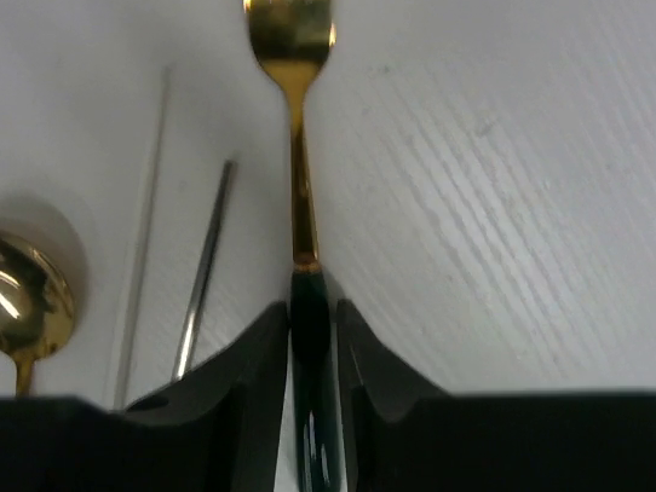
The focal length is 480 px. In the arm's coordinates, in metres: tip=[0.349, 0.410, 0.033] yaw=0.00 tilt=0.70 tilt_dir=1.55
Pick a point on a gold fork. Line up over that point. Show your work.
Gold fork: pixel (287, 9)
Going straight down, the gripper lands at: (312, 310)
Gap right in the picture ≈ -0.004 m
Gap up in the picture ≈ 0.088 m
Picture right, in the arm's axes = (cos(yaw), sin(yaw)) = (cos(0.00), sin(0.00)) = (1.000, 0.000)
Picture up, in the arm's axes = (-sin(yaw), cos(yaw)) = (0.000, 1.000)
Move = gap right × picture right + gap up × picture up = -0.004 × (1.000, 0.000) + 0.088 × (0.000, 1.000) = (-0.004, 0.088) m
Goal = tip + move = (0.349, 0.410) + (-0.004, 0.088) = (0.345, 0.498) m
Distance to move = √((-0.004)² + 0.088²) = 0.088 m
Already lined up (within 0.02 m)? 0.088 ≥ 0.02, so no
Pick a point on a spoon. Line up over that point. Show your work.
Spoon: pixel (10, 296)
Going straight down, the gripper lands at: (312, 310)
Gap right in the picture ≈ -0.091 m
Gap up in the picture ≈ 0.007 m
Picture right, in the arm's axes = (cos(yaw), sin(yaw)) = (cos(0.00), sin(0.00)) = (1.000, 0.000)
Picture up, in the arm's axes = (-sin(yaw), cos(yaw)) = (0.000, 1.000)
Move = gap right × picture right + gap up × picture up = -0.091 × (1.000, 0.000) + 0.007 × (0.000, 1.000) = (-0.091, 0.007) m
Goal = tip + move = (0.349, 0.410) + (-0.091, 0.007) = (0.258, 0.417) m
Distance to move = √((-0.091)² + 0.007²) = 0.091 m
Already lined up (within 0.02 m)? 0.091 ≥ 0.02, so no
